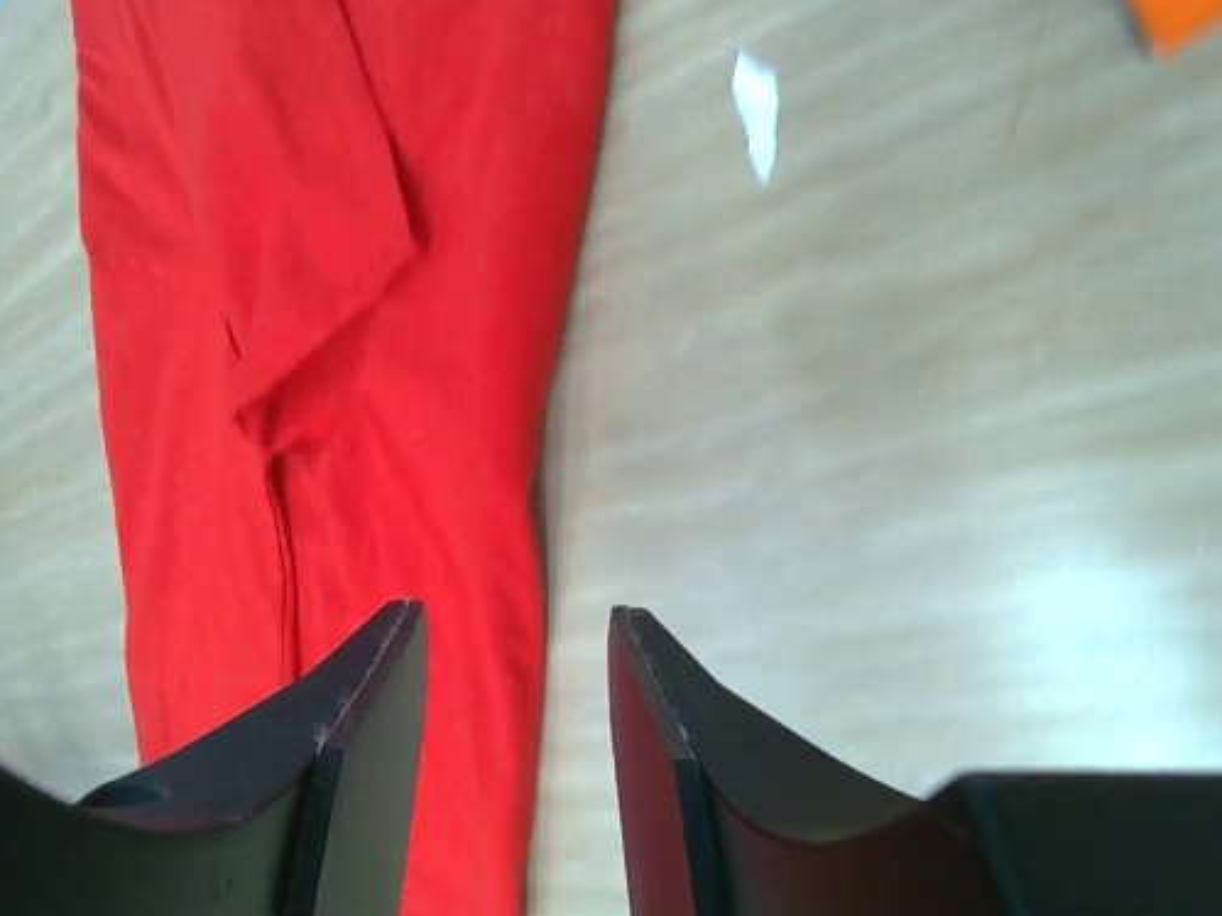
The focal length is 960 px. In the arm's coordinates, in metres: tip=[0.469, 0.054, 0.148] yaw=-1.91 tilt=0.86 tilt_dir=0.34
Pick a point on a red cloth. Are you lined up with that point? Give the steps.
Red cloth: at (344, 113)
Where the gripper would land if lowered vertically: (810, 481)
Offset right in the picture ≈ -0.152 m
Offset up in the picture ≈ 0.100 m
Picture right, in the arm's axes = (cos(yaw), sin(yaw)) = (cos(-1.91), sin(-1.91)) = (-0.333, -0.943)
Picture up, in the arm's axes = (-sin(yaw), cos(yaw)) = (0.943, -0.333)
Move = offset right × picture right + offset up × picture up = -0.152 × (-0.333, -0.943) + 0.100 × (0.943, -0.333) = (0.145, 0.110) m
Target = tip + move = (0.469, 0.054) + (0.145, 0.110) = (0.614, 0.164) m
Length of the move = √(0.145² + 0.110²) = 0.182 m
Lined up (within 0.02 m)? 0.182 ≥ 0.02, so no
